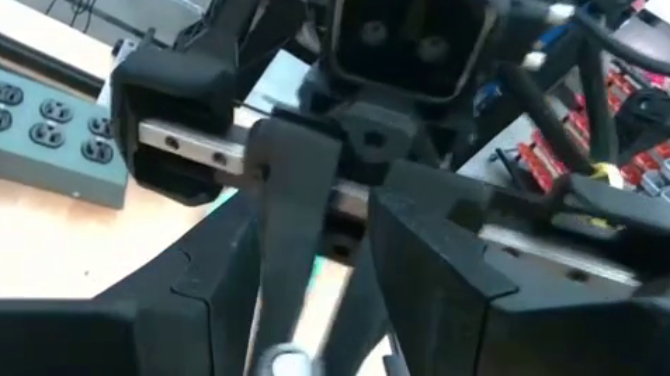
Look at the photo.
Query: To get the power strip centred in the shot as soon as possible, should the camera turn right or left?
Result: left
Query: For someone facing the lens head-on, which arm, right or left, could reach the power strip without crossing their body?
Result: right
